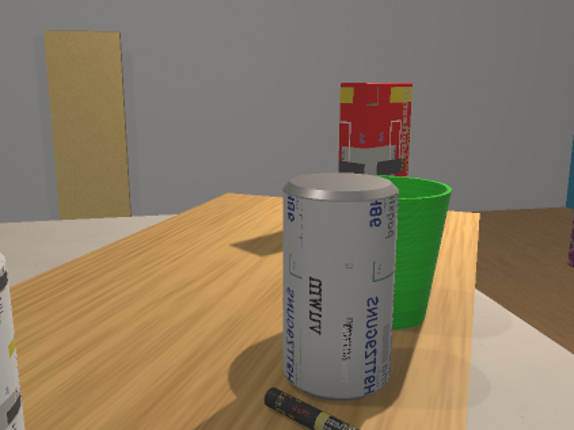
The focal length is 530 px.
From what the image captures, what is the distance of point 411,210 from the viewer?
14.30 inches

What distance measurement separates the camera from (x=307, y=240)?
0.948 ft

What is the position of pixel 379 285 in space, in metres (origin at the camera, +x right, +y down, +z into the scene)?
(0.051, 0.039, 0.295)

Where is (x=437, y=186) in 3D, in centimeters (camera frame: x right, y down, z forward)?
(11.7, -2.2, 41.5)

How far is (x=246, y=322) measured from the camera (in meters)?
0.408

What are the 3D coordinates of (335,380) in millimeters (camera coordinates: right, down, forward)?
(27, 92, 302)

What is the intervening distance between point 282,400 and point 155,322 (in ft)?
0.495

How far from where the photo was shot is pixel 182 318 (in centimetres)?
41.4

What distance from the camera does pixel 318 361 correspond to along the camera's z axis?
302mm

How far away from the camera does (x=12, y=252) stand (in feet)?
1.863

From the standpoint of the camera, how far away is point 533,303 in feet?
8.825

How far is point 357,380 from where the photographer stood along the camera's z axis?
303 millimetres

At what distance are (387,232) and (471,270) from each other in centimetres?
26.2

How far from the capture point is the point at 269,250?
0.578 metres
